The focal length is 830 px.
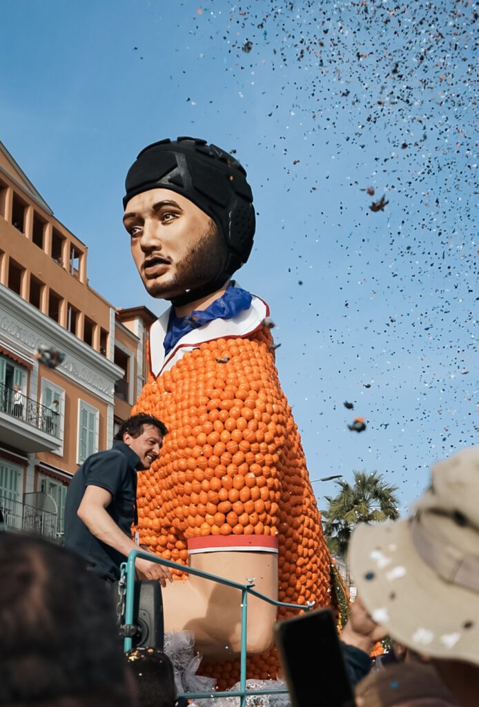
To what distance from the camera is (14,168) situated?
68.2 feet

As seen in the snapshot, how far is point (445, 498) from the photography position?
116cm

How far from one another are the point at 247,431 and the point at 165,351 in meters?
1.16

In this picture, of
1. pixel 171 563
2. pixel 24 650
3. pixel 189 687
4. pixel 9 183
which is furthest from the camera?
pixel 9 183

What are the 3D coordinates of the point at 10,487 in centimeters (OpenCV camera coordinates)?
(-556, 325, 2014)

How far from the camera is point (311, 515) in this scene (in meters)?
5.36

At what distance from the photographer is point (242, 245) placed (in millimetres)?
5738

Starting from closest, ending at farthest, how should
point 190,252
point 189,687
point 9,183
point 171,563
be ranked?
point 171,563 < point 189,687 < point 190,252 < point 9,183

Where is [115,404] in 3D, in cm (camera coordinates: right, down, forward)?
(-376, 156, 2527)

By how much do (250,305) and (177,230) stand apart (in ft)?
2.26

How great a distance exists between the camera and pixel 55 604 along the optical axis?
2.72ft

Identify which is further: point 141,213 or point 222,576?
point 141,213

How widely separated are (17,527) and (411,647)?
20.3m

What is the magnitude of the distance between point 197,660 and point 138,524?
101 centimetres

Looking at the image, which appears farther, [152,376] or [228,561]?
[152,376]

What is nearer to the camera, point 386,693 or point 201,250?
point 386,693

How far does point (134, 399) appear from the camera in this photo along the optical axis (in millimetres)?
26531

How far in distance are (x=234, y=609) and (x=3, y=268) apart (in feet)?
54.6

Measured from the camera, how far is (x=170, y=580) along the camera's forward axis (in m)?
4.36

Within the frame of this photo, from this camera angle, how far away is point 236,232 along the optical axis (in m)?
5.68

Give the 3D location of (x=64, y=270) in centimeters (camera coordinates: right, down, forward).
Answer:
(-477, -225, 2267)

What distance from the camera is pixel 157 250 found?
5.45 metres

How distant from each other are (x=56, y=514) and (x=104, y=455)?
1782cm
